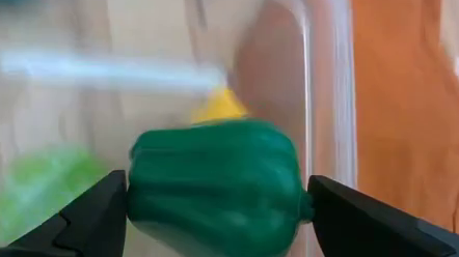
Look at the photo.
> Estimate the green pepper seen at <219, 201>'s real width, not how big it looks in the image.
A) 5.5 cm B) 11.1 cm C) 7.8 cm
A
